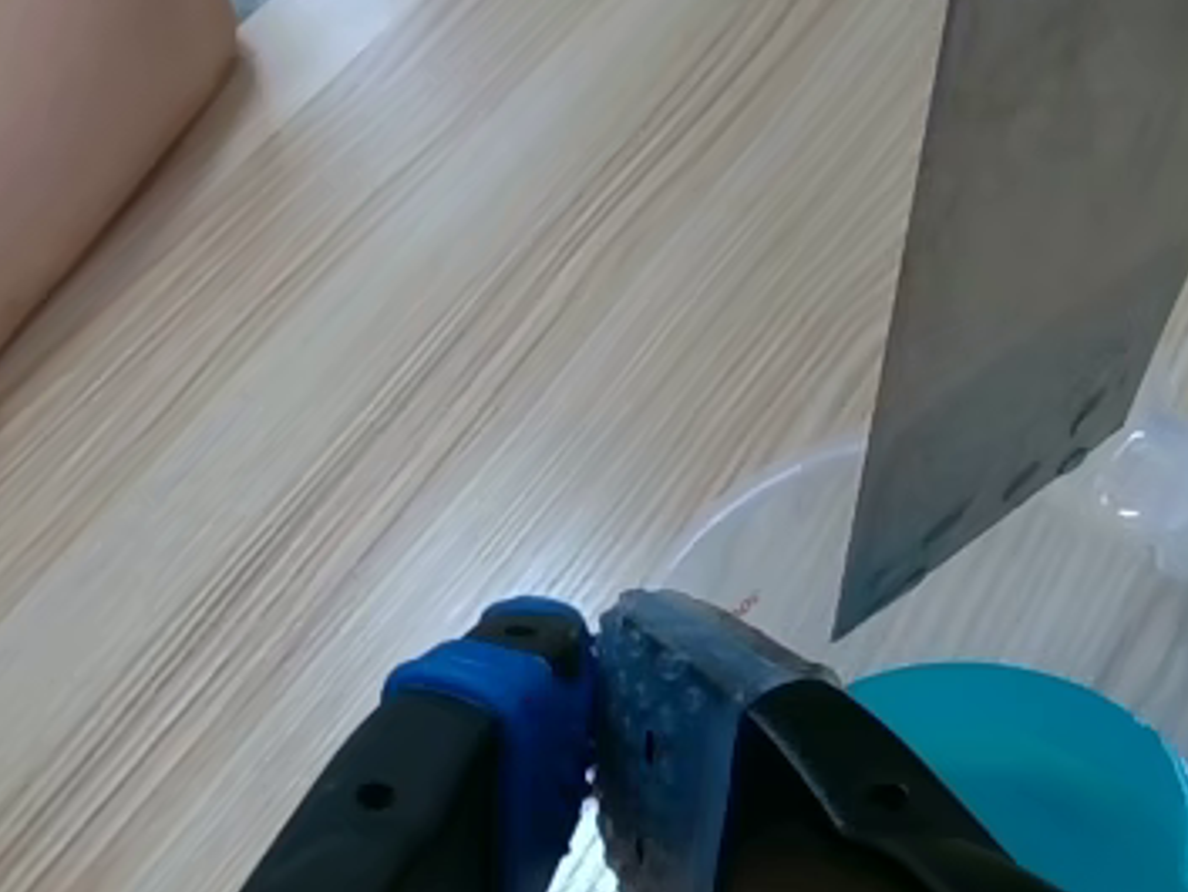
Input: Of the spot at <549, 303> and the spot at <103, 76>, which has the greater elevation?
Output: The spot at <103, 76>.
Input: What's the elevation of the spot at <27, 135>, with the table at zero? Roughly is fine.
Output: 2 inches.
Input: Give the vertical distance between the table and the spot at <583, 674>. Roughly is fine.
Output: 6 inches.
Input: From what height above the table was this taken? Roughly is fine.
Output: 9 inches.
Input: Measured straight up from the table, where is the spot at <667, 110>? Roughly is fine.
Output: 0 inches.
